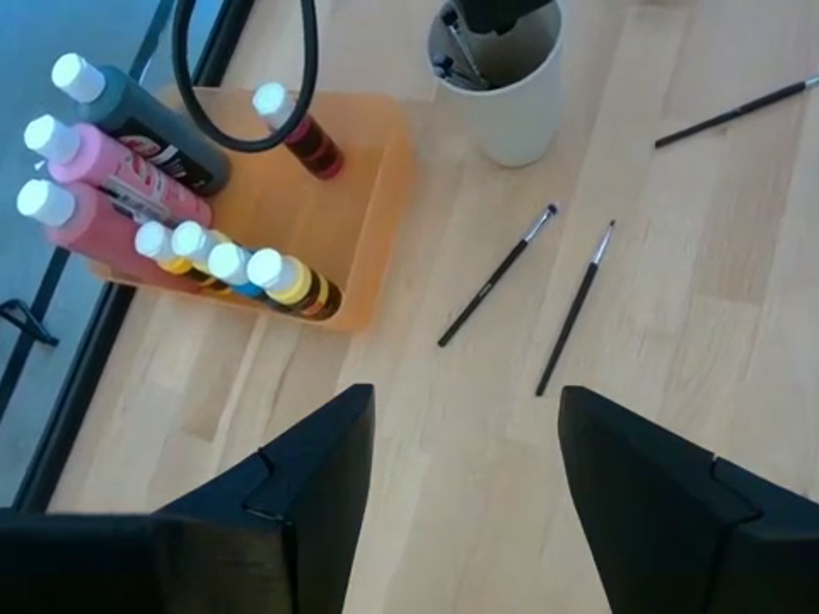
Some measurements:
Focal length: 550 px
> What lateral direction in this image must the bottle-filled translucent orange tray at (325, 220) travel to become aligned with the gripper?
right
> Across the image, toward the cup, which way does the bottle-filled translucent orange tray at (325, 220) need to go? Left or right?
right
> Would reaching the magenta paint bottle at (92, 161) require the gripper fingertips to move farther than 31 centimetres in a straight line? True or false?
true
> Would the fingertips overshoot the cup if the gripper advanced 13 centimetres? True or false?
false
> Down or up — which way should the gripper shift in the frame to retreat from the cup?
down
